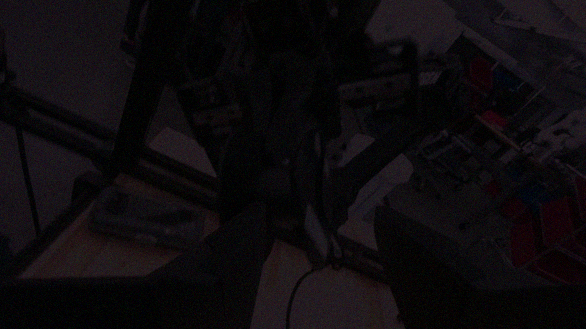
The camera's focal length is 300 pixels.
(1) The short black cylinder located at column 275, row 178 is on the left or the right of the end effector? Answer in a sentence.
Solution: Compared with the jaws, the short black cylinder located at column 275, row 178 is off to the left.
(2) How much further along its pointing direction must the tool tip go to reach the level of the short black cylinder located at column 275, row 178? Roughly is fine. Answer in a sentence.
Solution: Along where the gripper points, the separation between its tips and the short black cylinder located at column 275, row 178 is 0.04 m.
